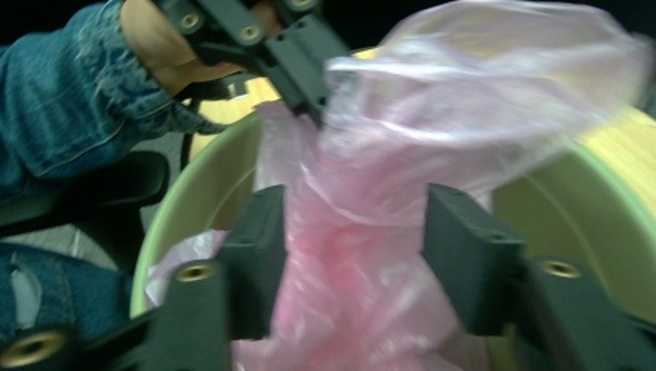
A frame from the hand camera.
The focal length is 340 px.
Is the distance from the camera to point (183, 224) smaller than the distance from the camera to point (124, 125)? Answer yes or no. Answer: Yes
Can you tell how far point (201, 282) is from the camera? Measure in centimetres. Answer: Point (201, 282) sits 6.3 cm from the camera.
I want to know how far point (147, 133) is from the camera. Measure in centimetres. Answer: In this image, the depth of point (147, 133) is roughly 28.2 cm.
